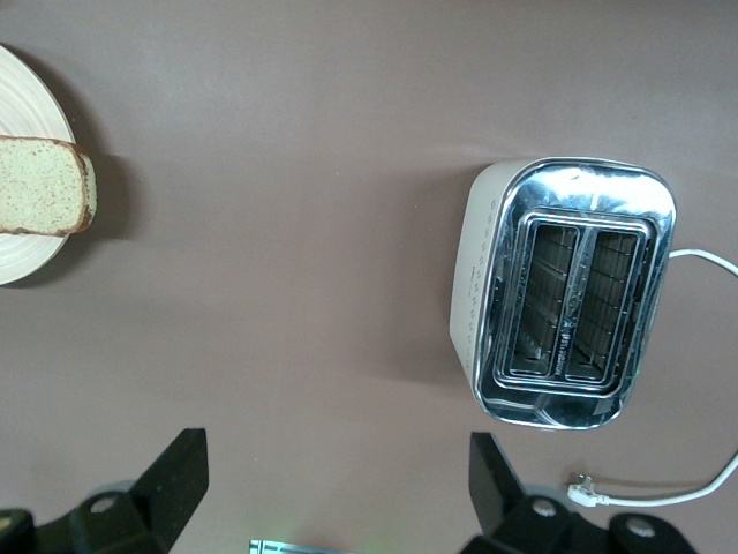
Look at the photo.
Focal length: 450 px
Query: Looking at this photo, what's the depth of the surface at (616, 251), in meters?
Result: 0.409 meters.
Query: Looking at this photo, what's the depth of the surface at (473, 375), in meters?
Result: 0.424 meters.
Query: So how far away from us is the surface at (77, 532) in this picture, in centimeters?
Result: 9.6 centimeters.
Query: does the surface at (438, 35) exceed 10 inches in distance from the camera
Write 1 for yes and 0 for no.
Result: 1
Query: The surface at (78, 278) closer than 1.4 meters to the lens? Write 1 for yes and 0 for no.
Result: 1
